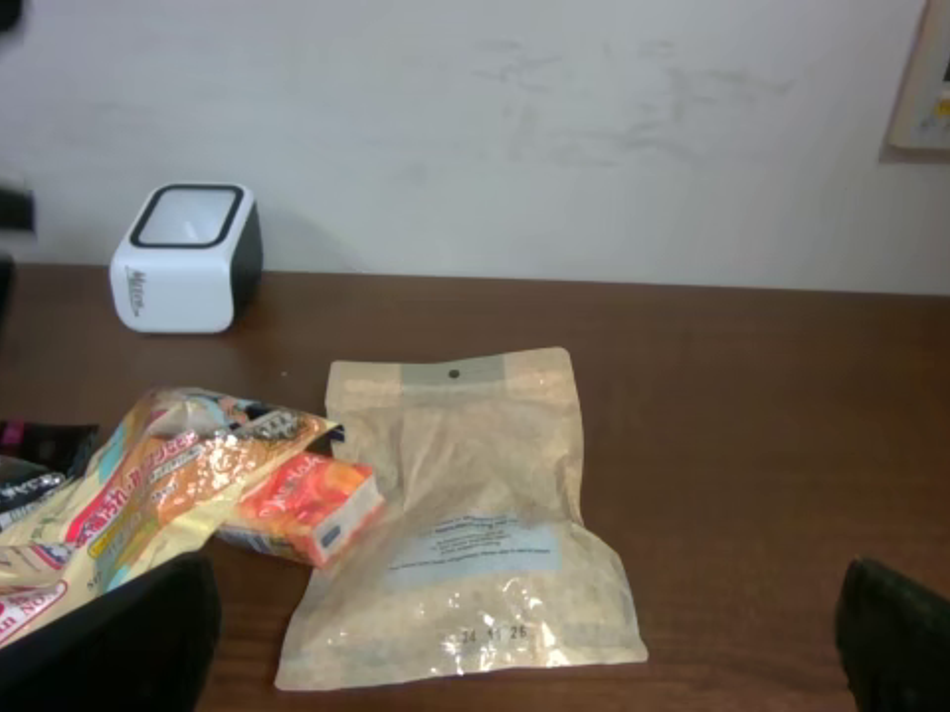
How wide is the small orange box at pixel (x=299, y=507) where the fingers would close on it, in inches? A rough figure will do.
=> Roughly 2 in.
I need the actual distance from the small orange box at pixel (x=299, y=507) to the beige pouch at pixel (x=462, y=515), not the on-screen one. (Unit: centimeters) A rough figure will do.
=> Roughly 8 cm.
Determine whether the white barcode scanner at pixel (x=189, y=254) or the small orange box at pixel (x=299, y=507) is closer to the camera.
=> The small orange box.
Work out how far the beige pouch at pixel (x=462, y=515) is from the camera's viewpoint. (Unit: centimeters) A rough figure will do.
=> Roughly 29 cm.
